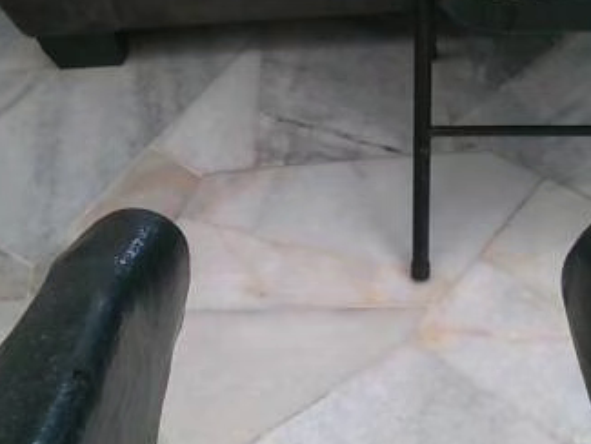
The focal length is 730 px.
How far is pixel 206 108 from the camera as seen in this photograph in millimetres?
1111

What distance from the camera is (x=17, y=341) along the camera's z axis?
72 mm

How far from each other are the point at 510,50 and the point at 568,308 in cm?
106.5

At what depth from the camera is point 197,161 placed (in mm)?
1045

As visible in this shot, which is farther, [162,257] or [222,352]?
[222,352]

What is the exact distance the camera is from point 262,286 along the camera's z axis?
0.898 metres

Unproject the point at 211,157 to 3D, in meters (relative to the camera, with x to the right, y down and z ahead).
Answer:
(-0.117, -0.091, 1.044)

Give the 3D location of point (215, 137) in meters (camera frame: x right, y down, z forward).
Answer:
(-0.115, -0.123, 1.071)

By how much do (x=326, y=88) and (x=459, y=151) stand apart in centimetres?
23.7

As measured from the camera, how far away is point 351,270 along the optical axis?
0.895m

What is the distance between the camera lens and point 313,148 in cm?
103.2

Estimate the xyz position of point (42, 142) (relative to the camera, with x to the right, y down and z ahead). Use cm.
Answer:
(-37.7, -11.8, 111.0)

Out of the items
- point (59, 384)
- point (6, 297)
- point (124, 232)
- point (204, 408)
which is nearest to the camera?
point (59, 384)

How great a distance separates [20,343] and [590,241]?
0.072 m

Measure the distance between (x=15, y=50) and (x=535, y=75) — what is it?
2.812 ft

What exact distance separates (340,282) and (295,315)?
0.069 m

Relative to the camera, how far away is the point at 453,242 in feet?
2.952

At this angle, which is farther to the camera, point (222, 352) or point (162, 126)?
point (162, 126)

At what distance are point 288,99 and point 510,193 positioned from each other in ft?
1.193

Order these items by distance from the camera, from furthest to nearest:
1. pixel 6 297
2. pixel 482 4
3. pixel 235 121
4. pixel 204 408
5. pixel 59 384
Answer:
pixel 235 121, pixel 6 297, pixel 204 408, pixel 482 4, pixel 59 384

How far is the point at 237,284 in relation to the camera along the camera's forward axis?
2.962ft

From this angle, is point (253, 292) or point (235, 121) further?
point (235, 121)

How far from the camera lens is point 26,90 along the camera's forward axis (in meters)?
1.195
